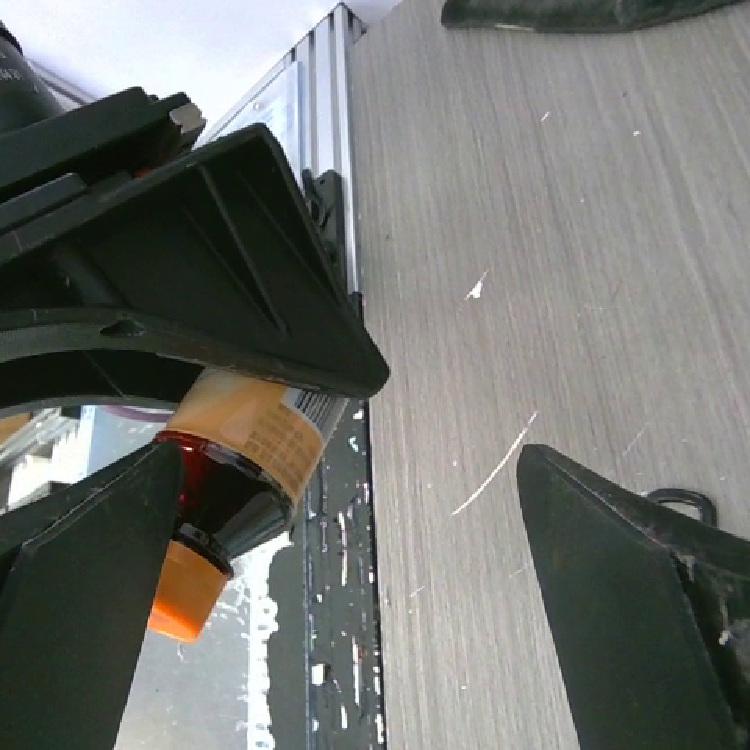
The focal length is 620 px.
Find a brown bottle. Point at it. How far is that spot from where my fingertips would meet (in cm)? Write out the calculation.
Where the fingertips would meet: pixel (348, 455), depth ≈ 14.9 cm
Brown bottle: pixel (252, 436), depth ≈ 15.8 cm
Ahead = object depth - fingertip depth = 15.8 - 14.9 = 0.9 cm
Right of the fingertips ≈ -2.5 cm
Down from the fingertips ≈ -0.4 cm
Straight-line distance = √(ahead² + right² + down²) = √(0.9² + (-2.5)² + (-0.4)²) = 2.7 cm
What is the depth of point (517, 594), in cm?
32.6
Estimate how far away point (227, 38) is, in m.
0.657
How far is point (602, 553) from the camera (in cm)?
10.0
